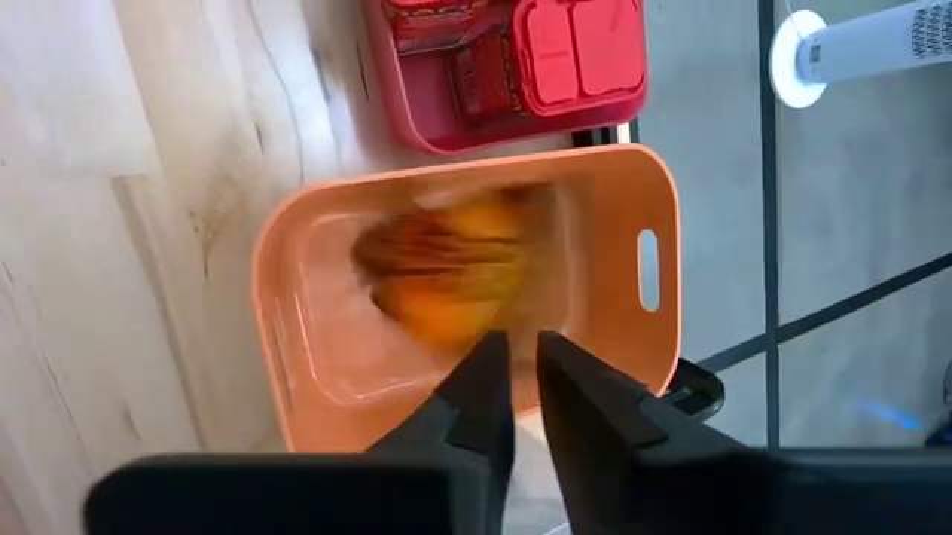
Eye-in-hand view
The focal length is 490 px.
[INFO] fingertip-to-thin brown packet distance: 15.4 cm
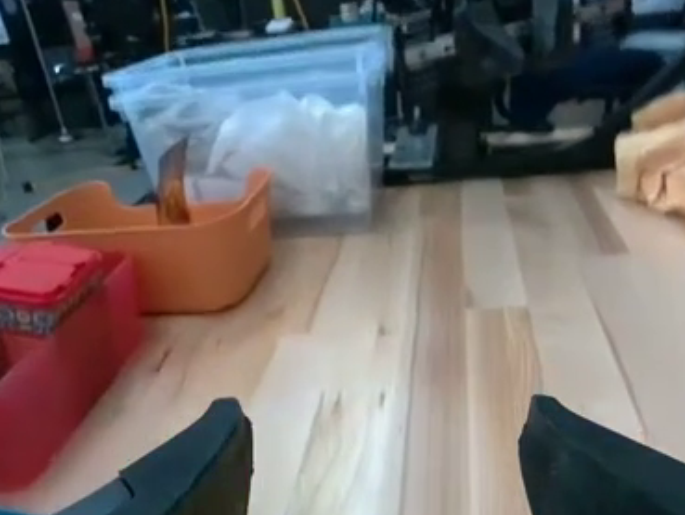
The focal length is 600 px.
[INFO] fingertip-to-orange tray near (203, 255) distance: 36.3 cm
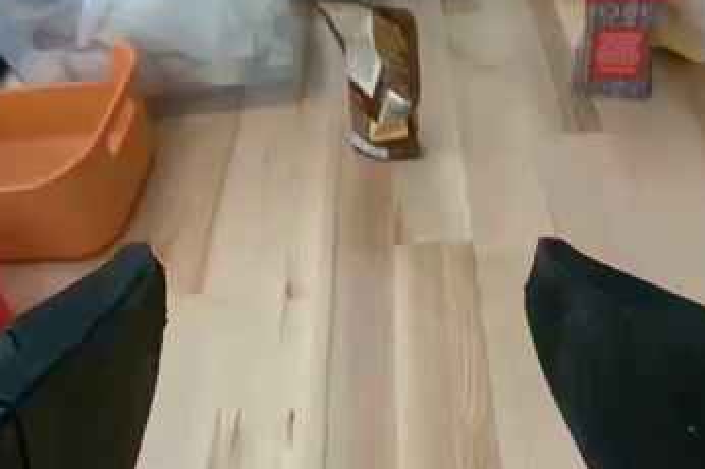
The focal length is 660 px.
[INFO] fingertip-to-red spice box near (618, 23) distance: 35.6 cm
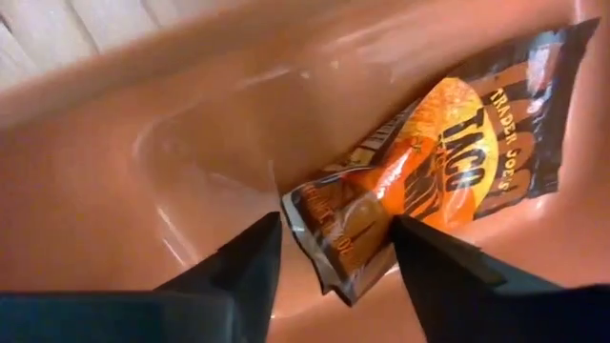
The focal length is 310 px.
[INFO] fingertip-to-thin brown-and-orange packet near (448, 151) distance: 4.8 cm
